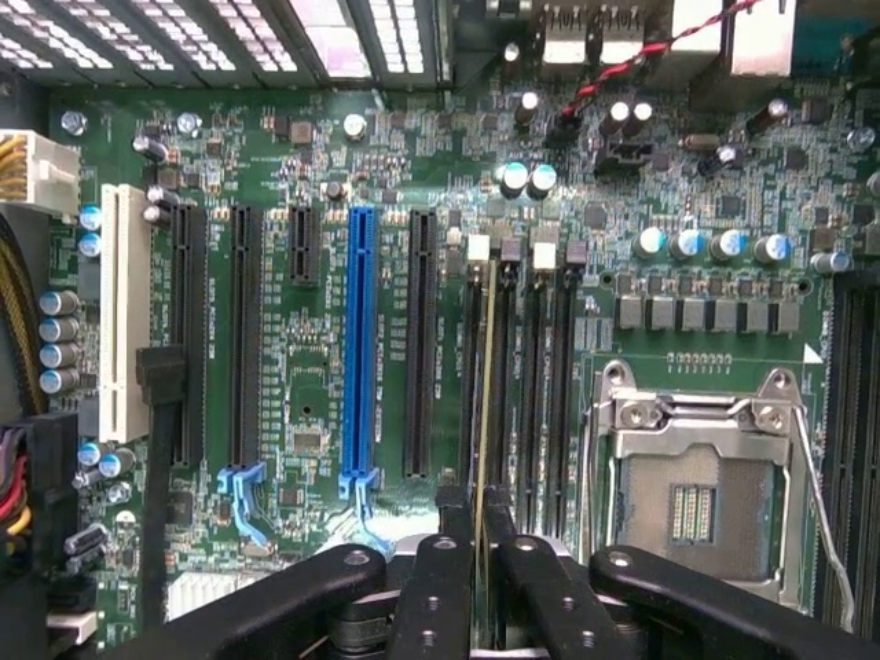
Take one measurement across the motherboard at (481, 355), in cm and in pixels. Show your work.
Physical size ≈ 27.2 cm
Edge pixels: (55, 369), (830, 344)
Size in pixels = √((830 − 55)² + (369 − 344)²) = 775 px
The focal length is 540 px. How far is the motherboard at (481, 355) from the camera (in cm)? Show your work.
Depth = focal length × physical size ÷ size in pixels = 540 × 27.2 ÷ 775 = 19.0 cm
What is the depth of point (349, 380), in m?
0.183
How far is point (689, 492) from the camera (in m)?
0.185
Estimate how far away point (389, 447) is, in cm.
19.2
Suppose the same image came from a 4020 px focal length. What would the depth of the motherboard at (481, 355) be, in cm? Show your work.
Depth = focal length × physical size ÷ size in pixels = 4020 × 27.2 ÷ 775 = 141.1 cm
